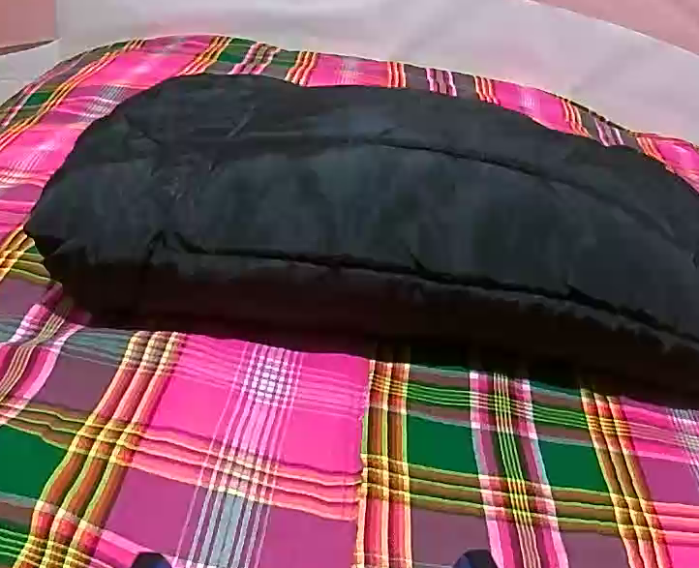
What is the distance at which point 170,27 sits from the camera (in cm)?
90.9

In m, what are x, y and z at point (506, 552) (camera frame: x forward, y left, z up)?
(0.234, -0.071, -0.114)

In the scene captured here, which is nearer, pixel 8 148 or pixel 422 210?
pixel 422 210

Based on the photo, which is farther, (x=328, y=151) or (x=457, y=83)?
(x=457, y=83)

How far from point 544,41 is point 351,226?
29.46 inches

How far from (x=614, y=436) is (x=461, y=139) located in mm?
194

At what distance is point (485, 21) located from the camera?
34.15 inches

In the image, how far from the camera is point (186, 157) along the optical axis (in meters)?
0.34

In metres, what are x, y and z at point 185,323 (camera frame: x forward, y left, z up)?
(0.326, 0.092, -0.021)

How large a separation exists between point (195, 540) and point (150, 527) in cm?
1.9

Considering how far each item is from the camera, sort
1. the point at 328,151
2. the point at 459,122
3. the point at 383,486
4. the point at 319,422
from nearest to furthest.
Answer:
the point at 383,486, the point at 319,422, the point at 328,151, the point at 459,122

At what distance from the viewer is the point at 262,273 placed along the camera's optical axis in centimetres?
29.5

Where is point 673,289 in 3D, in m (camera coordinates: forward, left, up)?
(0.321, -0.193, 0.005)

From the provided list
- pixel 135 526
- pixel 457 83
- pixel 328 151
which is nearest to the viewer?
pixel 135 526

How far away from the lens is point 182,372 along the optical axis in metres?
0.30

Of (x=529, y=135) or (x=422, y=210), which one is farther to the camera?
(x=529, y=135)

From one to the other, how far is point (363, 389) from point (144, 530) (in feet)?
0.47

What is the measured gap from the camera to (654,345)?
12.38 inches

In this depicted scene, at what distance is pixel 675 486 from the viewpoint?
0.29 m

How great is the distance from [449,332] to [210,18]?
0.80 metres

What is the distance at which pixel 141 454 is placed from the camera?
0.805ft

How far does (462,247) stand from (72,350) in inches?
8.41

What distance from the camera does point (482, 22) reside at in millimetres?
869
